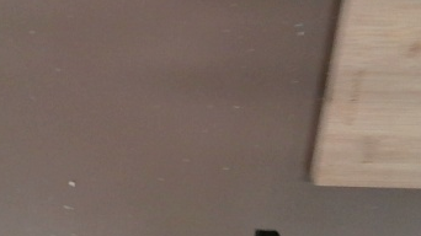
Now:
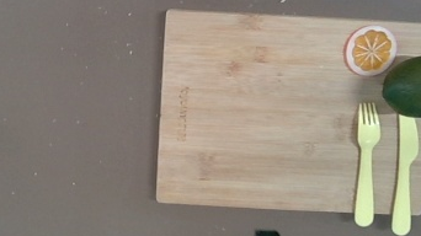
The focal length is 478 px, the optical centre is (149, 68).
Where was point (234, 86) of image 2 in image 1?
[413, 68]
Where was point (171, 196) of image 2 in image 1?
[330, 178]
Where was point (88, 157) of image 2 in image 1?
[244, 142]
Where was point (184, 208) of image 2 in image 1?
[338, 189]
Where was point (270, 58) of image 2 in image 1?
out of view
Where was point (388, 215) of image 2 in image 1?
out of view
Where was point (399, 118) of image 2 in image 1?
out of view
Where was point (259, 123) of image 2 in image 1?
out of view
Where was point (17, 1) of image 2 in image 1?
out of view
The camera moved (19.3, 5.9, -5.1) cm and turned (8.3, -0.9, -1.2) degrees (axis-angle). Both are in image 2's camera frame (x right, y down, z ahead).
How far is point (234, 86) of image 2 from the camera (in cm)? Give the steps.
In image 1: (413, 68)
Lens distortion: small
Without the rotation = (413, 68) rotated by (-8.3, 0.9, 1.2) degrees = (425, 144)
Disparity in x = 425 - 234 = 191 px
Pixels from centre = 425 - 149 = 276 px
Depth = (focal length * move right - pixels from centre * move ahead) / disparity = (478 * 19.3 - 276 * (-5.1)) / 191 = (9225.4 - (-1407.6)) / 191 = 10633 / 191 = 55.7 cm
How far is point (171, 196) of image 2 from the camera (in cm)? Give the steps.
In image 1: (330, 178)
Lens distortion: small
Without the rotation = (330, 178) rotated by (-8.3, 0.9, 1.2) degrees = (344, 259)
Disparity in x = 344 - 171 = 173 px
Pixels from centre = 344 - 149 = 195 px
Depth = (focal length * move right - pixels from centre * move ahead) / disparity = (478 * 19.3 - 195 * (-5.1)) / 173 = (9225.4 - (-994.5)) / 173 = 10219.9 / 173 = 59.1 cm
